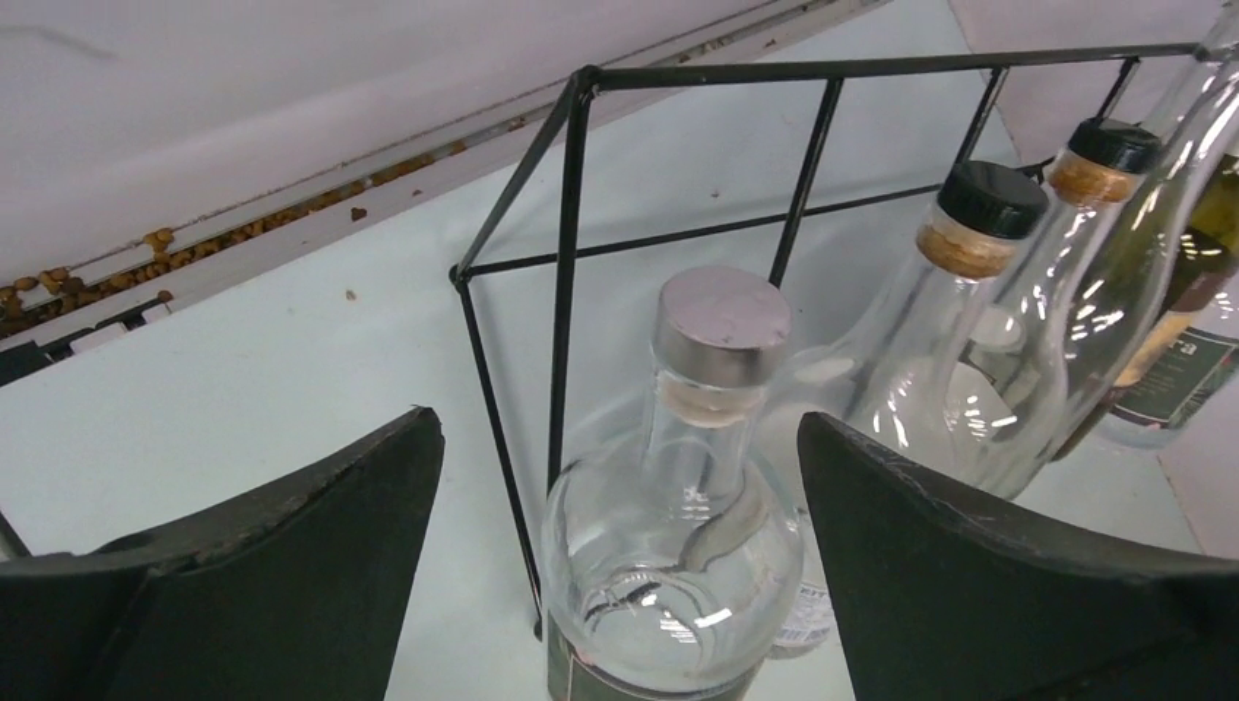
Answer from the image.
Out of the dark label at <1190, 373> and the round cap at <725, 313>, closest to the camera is the round cap.
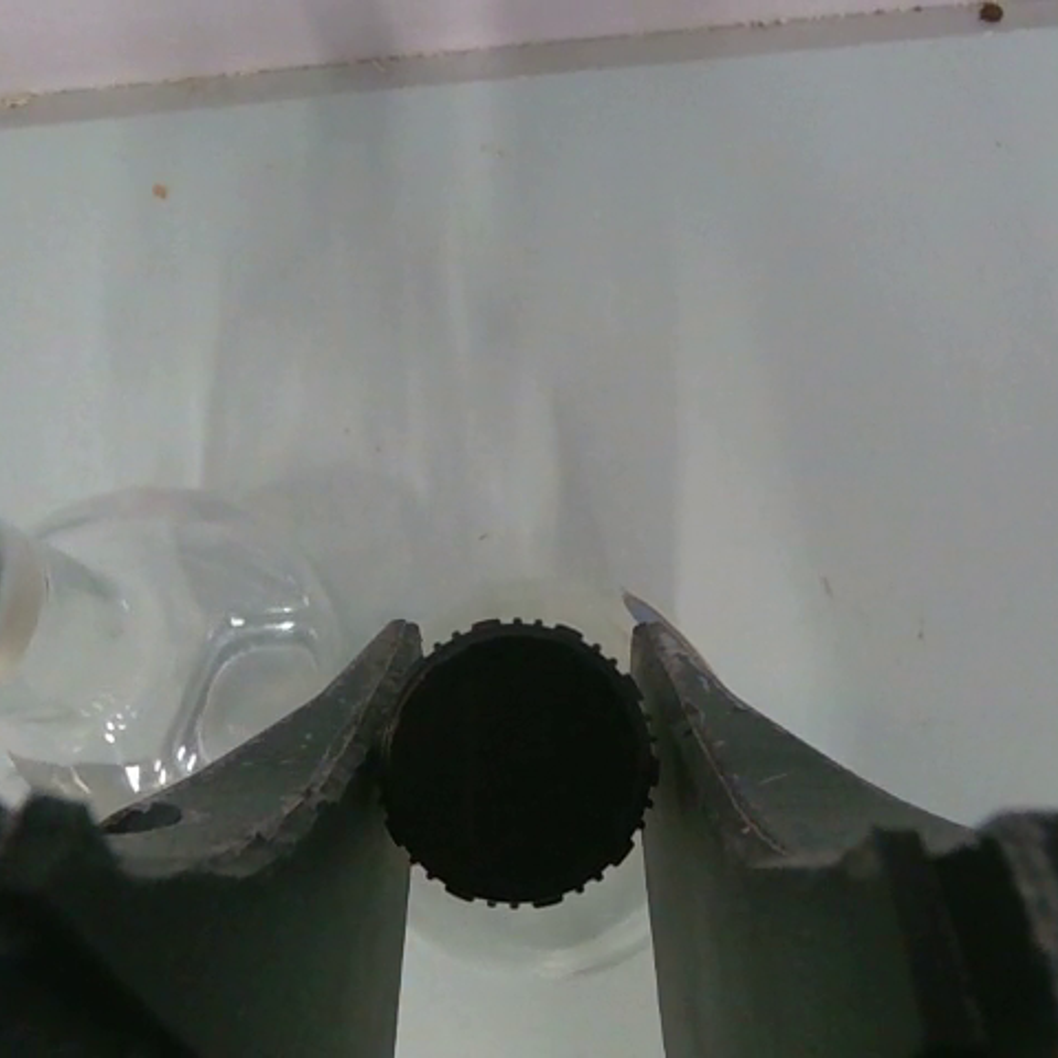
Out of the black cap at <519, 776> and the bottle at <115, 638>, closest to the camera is the black cap.
